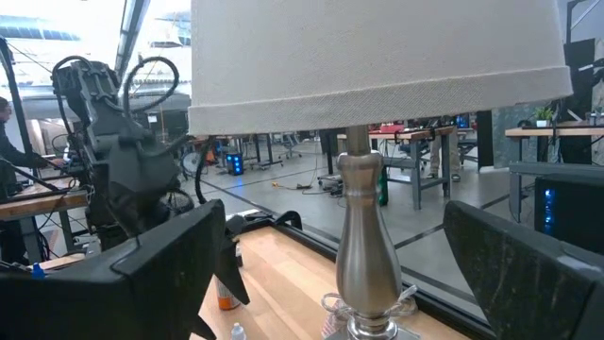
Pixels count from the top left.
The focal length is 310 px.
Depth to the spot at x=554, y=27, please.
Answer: about 14.8 cm
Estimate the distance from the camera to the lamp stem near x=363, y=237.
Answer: about 26.0 cm
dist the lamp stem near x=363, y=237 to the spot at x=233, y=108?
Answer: about 16.4 cm
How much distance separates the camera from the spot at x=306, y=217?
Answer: about 319.8 cm
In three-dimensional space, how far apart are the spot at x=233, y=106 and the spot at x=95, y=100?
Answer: about 36.7 cm
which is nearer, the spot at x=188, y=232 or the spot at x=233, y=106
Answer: the spot at x=188, y=232
